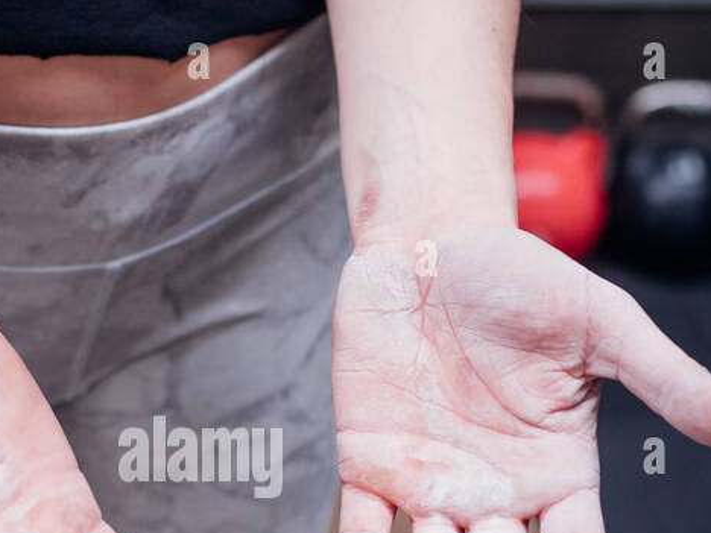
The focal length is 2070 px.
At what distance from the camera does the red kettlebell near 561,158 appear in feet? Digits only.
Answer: 9
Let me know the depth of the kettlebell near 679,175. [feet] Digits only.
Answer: 9
